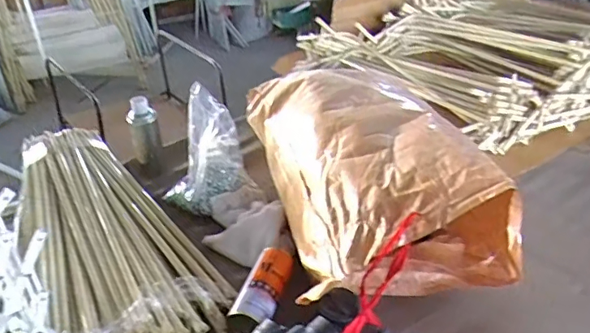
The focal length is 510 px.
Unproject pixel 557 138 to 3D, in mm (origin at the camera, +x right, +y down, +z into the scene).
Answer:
(681, -73, 1330)

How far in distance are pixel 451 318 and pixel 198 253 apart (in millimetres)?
464

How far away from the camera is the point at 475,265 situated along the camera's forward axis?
0.900 m

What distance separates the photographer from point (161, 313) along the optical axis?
2.625 feet

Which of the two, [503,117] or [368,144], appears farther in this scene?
[503,117]

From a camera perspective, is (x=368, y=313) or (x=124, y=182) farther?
(x=124, y=182)

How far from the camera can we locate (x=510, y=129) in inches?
52.05

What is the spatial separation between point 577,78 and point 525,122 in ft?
0.719

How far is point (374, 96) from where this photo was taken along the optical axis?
1.123 m

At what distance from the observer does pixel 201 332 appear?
0.798 metres

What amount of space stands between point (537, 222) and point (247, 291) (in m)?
0.611

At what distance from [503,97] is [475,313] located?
66.3 centimetres

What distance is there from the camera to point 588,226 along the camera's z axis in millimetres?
1078

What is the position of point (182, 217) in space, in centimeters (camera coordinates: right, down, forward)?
(-24.0, 10.8, 108.8)

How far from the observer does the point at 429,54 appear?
1.775 m

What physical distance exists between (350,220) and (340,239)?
0.033 m

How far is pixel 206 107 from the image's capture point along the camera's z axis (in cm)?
103.7

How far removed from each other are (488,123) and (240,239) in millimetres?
696

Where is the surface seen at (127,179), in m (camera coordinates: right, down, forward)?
(-0.367, 0.029, 1.120)

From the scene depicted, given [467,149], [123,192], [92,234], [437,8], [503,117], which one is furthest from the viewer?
[437,8]

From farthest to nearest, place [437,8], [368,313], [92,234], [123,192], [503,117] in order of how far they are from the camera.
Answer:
1. [437,8]
2. [503,117]
3. [123,192]
4. [92,234]
5. [368,313]

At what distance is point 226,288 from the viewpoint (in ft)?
2.956

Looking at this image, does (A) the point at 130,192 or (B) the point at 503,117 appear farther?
(B) the point at 503,117
